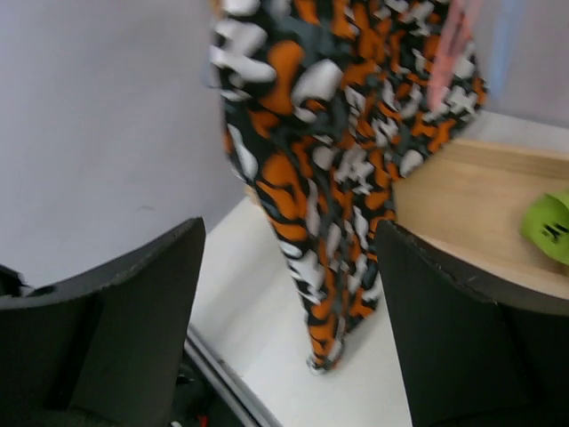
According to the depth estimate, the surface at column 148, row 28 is 53.3 cm from the camera.
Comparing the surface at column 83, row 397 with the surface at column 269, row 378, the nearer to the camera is the surface at column 83, row 397.
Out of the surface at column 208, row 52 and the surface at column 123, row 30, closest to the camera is the surface at column 123, row 30.
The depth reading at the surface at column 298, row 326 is 53.9 cm.
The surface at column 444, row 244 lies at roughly 49.9 cm from the camera.
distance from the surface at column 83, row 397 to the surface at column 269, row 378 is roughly 48.4 cm
